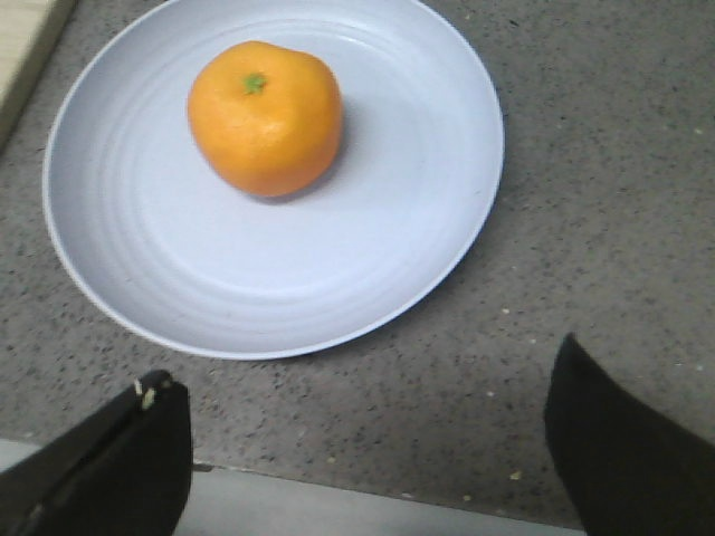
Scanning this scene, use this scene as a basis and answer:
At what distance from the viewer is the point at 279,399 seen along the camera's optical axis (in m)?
0.252

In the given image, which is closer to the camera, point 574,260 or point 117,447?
point 117,447

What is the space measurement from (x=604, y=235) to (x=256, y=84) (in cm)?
18.5

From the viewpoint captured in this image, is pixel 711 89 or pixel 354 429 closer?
pixel 354 429

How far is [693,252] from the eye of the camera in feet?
0.892

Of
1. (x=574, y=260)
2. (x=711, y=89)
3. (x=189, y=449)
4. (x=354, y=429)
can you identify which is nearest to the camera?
(x=189, y=449)

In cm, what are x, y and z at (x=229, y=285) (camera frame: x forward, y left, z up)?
(27.1, 6.1, -1.5)

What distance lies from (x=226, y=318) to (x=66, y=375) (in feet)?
0.262

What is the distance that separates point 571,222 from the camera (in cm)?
28.1

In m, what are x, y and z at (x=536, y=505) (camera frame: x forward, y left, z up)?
(0.230, -0.076, -0.104)

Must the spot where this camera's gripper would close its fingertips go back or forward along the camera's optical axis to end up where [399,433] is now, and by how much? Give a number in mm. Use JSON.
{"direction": "forward", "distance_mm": 127}

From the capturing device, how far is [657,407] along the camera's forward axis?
244 mm

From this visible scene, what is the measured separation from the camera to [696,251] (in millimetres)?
272

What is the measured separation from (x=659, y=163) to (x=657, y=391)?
12.1 centimetres

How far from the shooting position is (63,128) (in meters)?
0.285

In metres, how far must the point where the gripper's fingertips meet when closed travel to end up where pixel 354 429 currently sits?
0.136

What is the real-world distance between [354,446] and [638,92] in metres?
0.247

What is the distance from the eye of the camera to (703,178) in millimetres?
288

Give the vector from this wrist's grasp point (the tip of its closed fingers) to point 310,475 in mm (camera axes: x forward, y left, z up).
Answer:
(122, 22, -63)

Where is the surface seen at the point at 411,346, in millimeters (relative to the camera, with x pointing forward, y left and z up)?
(259, -27, -43)

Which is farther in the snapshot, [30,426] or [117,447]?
[30,426]

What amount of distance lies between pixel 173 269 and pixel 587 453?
0.727ft

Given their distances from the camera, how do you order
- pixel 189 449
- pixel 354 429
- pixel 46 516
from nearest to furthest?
pixel 46 516 → pixel 189 449 → pixel 354 429

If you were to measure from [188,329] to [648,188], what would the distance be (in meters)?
0.240

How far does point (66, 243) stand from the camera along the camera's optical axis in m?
0.258

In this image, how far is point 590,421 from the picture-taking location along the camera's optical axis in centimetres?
9.7

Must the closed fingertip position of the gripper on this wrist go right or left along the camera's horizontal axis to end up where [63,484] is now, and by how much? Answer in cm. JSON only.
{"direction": "left", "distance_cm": 4.2}
